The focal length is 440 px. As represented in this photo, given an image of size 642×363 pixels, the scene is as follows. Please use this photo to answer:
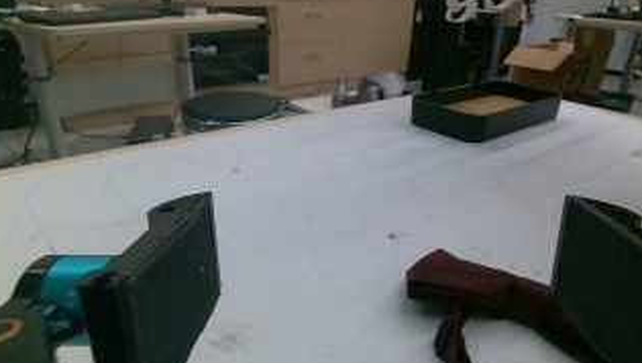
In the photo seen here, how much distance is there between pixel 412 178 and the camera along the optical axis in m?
0.371

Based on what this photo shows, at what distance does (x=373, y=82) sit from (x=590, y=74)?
1136 mm

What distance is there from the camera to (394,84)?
8.220 feet

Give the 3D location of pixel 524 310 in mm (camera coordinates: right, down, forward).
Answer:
(98, 62, 205)

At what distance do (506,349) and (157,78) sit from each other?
79.83 inches

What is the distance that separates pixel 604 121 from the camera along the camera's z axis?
1.816 ft

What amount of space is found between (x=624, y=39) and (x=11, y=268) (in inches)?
156.29

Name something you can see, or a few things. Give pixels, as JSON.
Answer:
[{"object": "bow tie", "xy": [492, 290]}, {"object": "black tray", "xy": [486, 113]}]

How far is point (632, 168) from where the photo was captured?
40.5 centimetres

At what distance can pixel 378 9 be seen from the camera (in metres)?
3.187

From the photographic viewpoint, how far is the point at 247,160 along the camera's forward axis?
399 mm

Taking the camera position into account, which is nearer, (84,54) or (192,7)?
(192,7)

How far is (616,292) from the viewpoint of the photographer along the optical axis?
0.078m

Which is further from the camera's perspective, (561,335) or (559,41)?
(559,41)

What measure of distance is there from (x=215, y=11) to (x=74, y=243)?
1715mm

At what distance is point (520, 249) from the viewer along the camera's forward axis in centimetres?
27.2

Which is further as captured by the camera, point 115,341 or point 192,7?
point 192,7

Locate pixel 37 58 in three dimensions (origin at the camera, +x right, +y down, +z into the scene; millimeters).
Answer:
(-950, -414, 1544)
